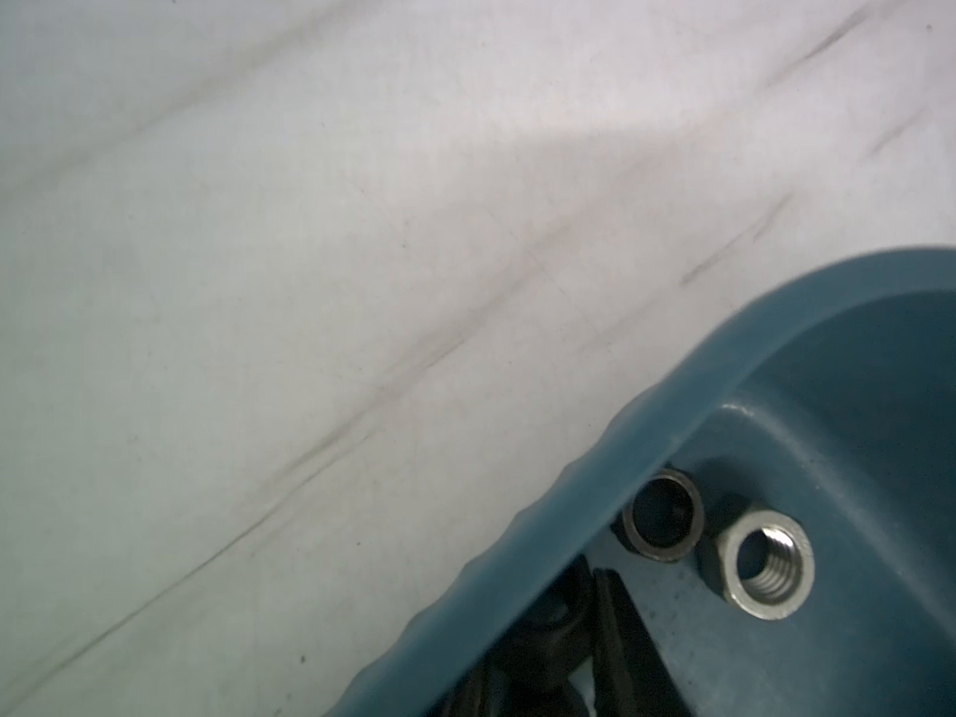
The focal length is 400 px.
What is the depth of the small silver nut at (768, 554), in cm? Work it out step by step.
Real span ≈ 2.5 cm
Opposite edges: (725, 599), (799, 524)
Span in the image = √((799 − 725)² + (599 − 524)²) = 105 px
Depth = focal length × real span / span in the image = 400 × 2.5 / 105 = 9.5 cm
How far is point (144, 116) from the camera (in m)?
0.103
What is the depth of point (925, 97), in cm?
12.7
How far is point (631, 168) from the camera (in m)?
0.115
